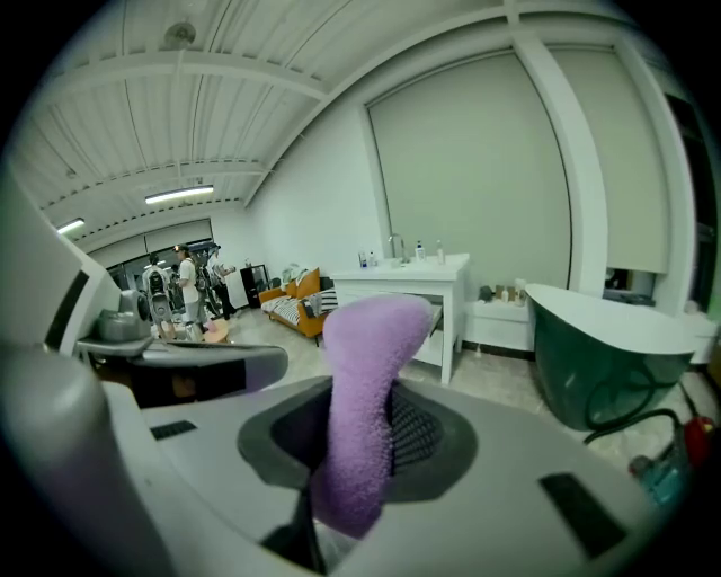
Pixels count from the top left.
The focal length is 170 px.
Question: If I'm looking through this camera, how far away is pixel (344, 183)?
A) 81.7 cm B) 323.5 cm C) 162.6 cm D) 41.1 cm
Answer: C

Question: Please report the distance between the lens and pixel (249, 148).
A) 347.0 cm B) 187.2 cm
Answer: B

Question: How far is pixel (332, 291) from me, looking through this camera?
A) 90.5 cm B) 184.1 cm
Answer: B

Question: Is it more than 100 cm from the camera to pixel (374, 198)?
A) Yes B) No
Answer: A

